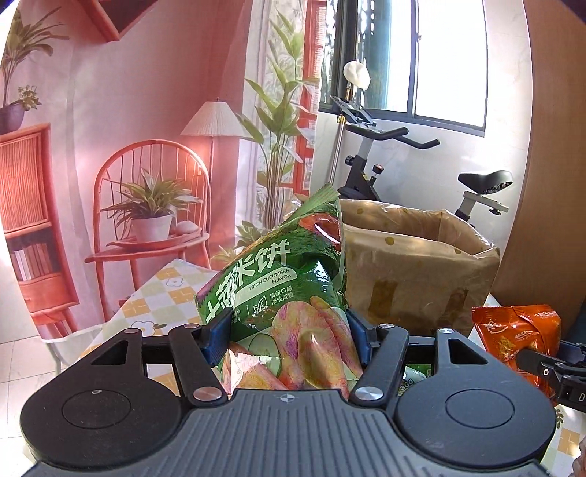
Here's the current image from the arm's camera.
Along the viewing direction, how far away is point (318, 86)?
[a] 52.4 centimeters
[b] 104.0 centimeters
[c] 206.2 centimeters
b
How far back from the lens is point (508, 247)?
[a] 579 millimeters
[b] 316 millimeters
a
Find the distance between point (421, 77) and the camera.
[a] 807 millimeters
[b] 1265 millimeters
b
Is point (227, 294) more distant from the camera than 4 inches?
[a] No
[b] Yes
b
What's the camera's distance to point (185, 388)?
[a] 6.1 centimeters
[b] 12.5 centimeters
a
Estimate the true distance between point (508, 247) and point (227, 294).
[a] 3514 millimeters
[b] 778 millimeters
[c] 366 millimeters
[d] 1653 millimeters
b
